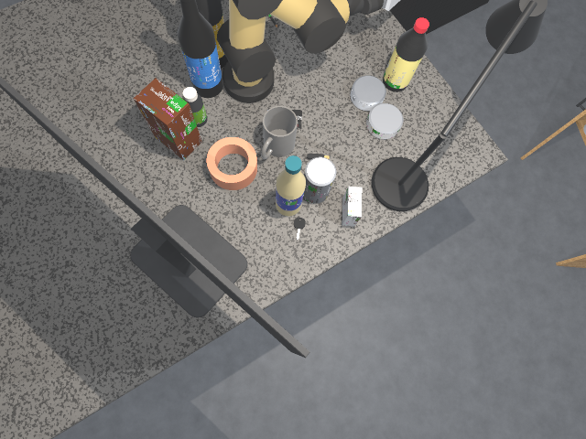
If I'm looking through this camera, how far away is the can @ (367, 92)?
Answer: 1.038 m
I'd like the distance from the camera to the spot at (63, 66).
Answer: 1.057 m
How far is it from the box @ (352, 206) over to the can @ (367, 92)?
Answer: 0.318 m
Estimate depth: the bottle @ (196, 105).
Answer: 0.947 m
I'd like the distance from the camera to the spot at (394, 194).
Answer: 0.984 m
how far between the spot at (162, 76) and the bottle @ (196, 105)
Answer: 0.192 m
How far is the box @ (352, 206) from me, looking through this camera?
Answer: 0.907 m
